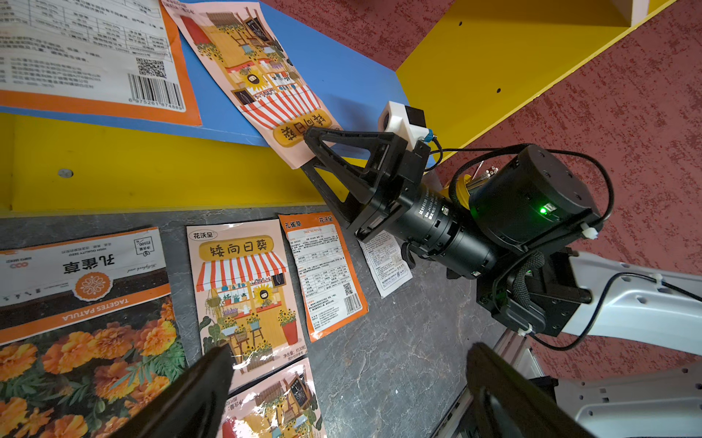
Q: Which way, left or right, should you tell someone standing behind the camera and facing the same way to turn so the orange-edged packet near (76, 57) is straight ahead?
A: left
Q: Were the photo reflected across its horizontal midline, where would the orange-edged packet near (76, 57) end up, left or right?
A: left
